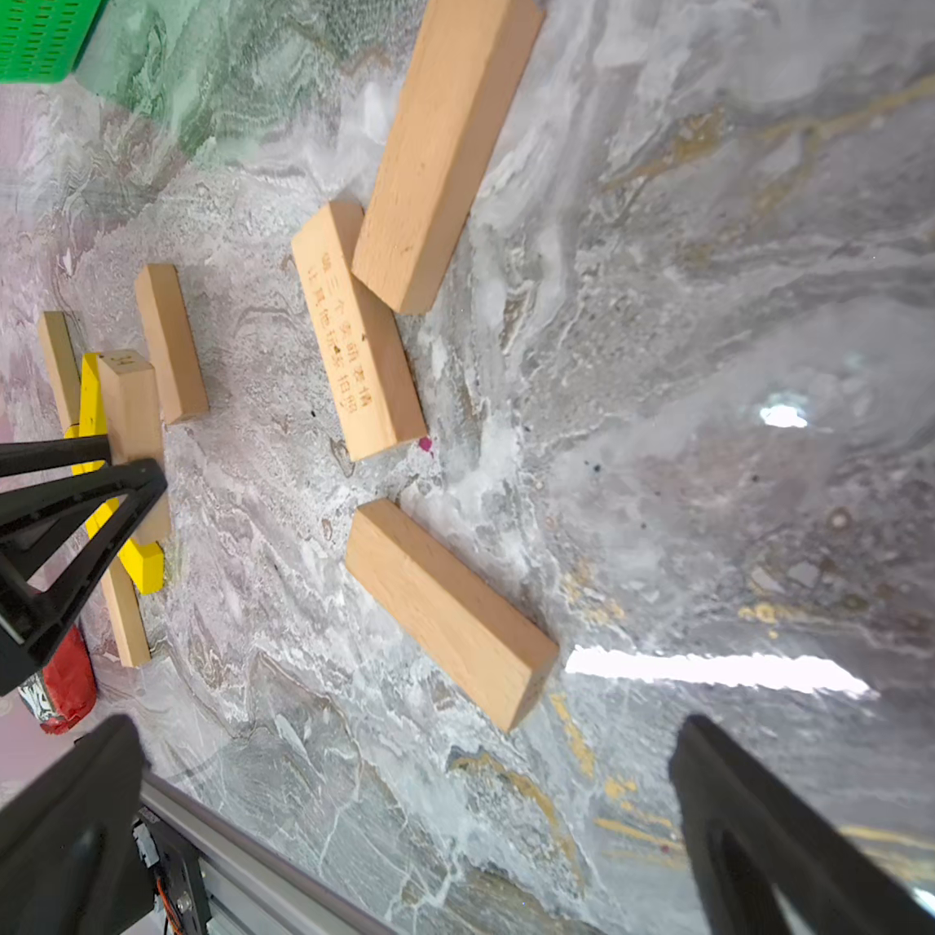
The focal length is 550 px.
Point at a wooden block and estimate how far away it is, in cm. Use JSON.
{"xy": [483, 19], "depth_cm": 12.4}
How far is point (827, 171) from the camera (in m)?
0.097
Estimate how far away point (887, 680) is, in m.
0.102
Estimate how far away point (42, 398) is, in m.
0.544
